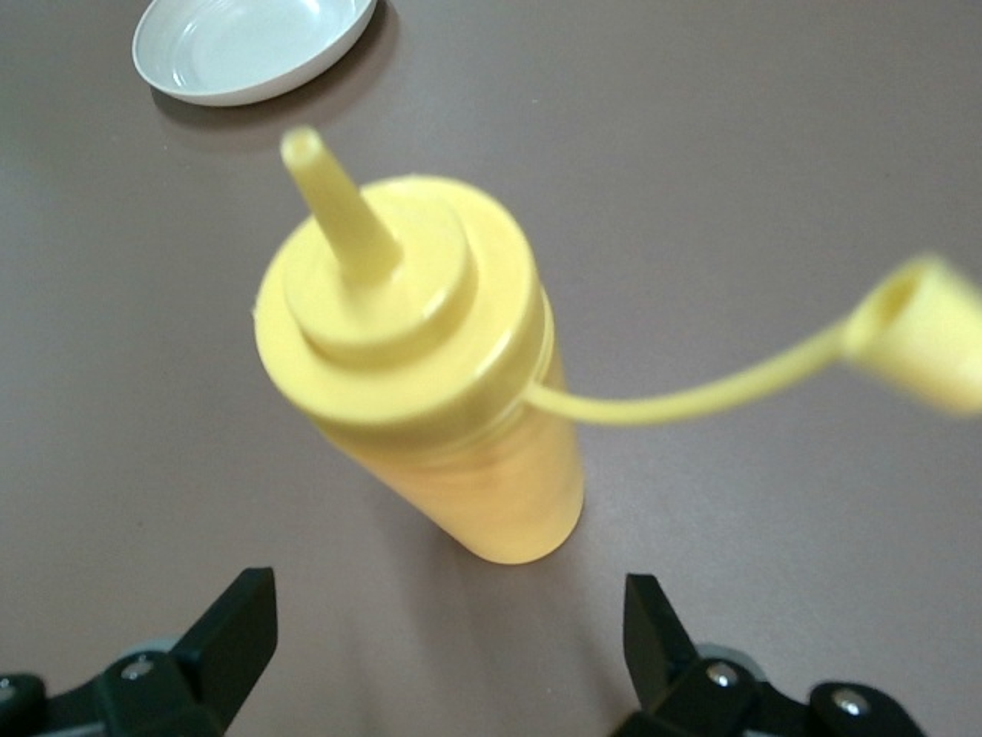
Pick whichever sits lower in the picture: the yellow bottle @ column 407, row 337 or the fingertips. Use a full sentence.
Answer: In the picture, the fingertips appear lower than the yellow bottle @ column 407, row 337.
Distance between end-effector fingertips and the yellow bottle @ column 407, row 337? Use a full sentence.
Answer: The straight-line distance between the gripper tips and the yellow bottle @ column 407, row 337 is 8.7 cm.
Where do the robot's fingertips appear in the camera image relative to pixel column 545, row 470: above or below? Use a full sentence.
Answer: The robot's fingertips appear below pixel column 545, row 470 in the camera image.
